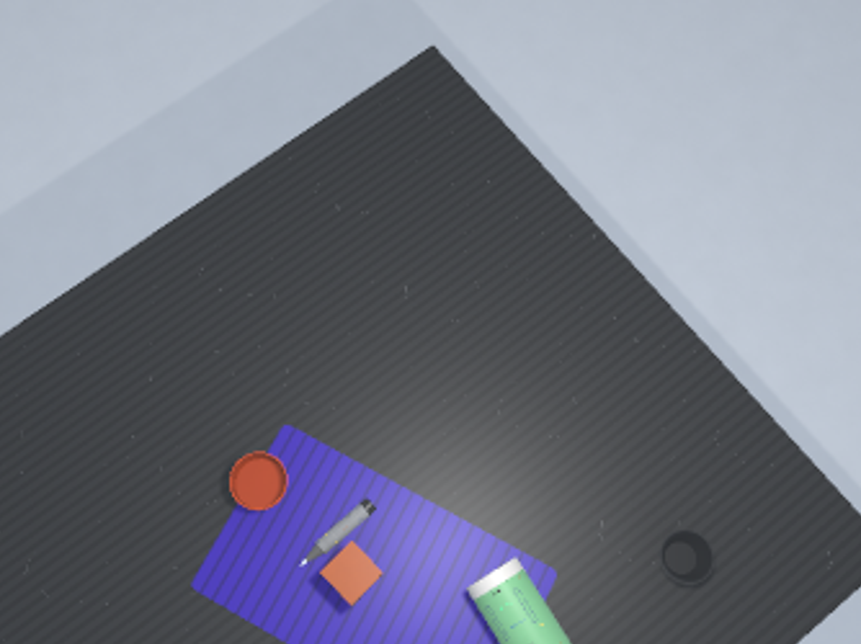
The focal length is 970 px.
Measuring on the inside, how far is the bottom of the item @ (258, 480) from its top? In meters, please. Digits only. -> 0.024
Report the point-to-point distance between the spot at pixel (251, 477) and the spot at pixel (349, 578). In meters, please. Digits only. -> 0.178
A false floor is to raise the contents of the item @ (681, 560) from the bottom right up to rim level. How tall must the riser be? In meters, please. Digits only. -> 0.024
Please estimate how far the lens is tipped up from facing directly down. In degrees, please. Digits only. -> 18
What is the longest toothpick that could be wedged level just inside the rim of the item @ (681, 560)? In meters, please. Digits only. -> 0.060
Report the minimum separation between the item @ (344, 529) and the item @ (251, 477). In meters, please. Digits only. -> 0.064
